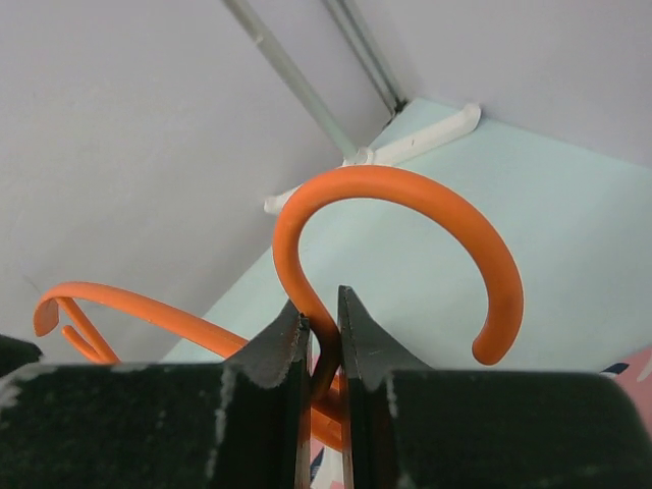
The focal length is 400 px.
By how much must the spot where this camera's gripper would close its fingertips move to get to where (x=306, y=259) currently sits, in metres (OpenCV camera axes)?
(-0.036, 0.001, 0.452)

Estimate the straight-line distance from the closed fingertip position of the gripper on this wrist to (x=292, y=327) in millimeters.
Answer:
49

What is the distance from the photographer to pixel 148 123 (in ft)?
1.810

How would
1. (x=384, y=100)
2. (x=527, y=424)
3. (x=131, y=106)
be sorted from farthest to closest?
(x=384, y=100) → (x=131, y=106) → (x=527, y=424)

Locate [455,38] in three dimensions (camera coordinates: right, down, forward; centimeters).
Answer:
(14.7, -24.6, 46.3)

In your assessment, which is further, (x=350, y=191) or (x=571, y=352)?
(x=571, y=352)

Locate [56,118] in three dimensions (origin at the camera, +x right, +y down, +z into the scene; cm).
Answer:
(-34.7, -16.3, 49.9)

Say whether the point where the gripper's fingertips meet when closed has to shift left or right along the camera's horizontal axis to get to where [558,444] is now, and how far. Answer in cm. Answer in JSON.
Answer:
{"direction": "right", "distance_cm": 1.9}

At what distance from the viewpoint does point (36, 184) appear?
0.523 meters

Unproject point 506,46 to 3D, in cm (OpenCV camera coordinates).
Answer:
(18.3, -20.9, 40.9)

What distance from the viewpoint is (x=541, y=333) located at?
363 mm

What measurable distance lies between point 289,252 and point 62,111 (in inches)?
21.25

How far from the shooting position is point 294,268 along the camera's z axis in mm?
110

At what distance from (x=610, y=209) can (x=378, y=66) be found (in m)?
0.421

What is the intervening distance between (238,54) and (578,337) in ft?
1.778

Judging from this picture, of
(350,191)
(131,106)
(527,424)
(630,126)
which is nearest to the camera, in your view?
(527,424)

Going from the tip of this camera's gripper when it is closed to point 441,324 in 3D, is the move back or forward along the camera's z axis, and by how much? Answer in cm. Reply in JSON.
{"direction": "forward", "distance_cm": 27.4}

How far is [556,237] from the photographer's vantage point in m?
0.402

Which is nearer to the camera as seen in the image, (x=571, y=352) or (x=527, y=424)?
(x=527, y=424)

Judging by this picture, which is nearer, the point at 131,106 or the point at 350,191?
the point at 350,191

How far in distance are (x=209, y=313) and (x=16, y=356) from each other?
371 millimetres

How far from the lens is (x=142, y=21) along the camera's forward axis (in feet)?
1.614

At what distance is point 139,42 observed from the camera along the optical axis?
501 millimetres

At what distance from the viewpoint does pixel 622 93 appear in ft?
1.134

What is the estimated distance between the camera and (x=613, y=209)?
1.262 feet

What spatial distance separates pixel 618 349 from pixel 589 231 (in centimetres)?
11.9
